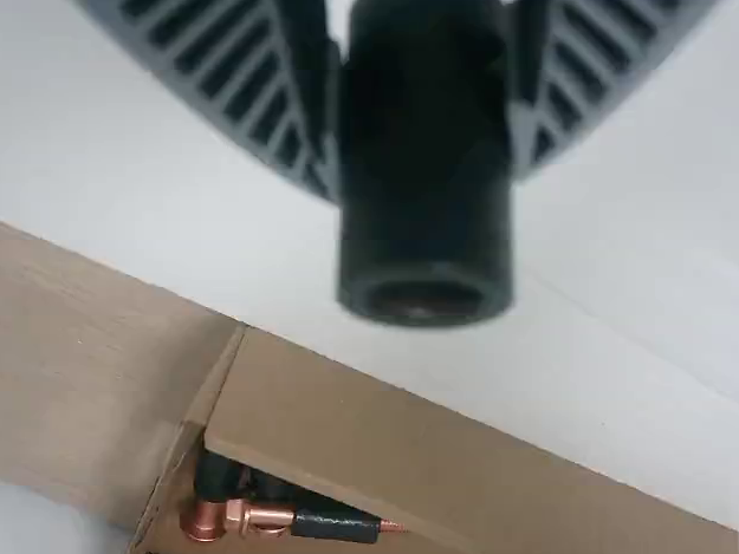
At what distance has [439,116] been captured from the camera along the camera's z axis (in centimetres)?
8.1

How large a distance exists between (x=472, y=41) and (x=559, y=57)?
2.0cm

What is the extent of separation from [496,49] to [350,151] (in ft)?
0.093

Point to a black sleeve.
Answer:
(425, 207)

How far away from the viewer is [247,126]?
7.7cm

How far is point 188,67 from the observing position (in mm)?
65

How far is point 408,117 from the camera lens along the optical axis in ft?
0.268

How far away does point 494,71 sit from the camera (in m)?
0.084

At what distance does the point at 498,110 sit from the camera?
0.084 meters

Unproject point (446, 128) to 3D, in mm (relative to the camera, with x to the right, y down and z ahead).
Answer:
(12, -23, 81)

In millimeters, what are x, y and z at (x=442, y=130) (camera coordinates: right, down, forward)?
(11, -22, 81)

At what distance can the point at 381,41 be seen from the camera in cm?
8.5

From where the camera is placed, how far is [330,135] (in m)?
0.089
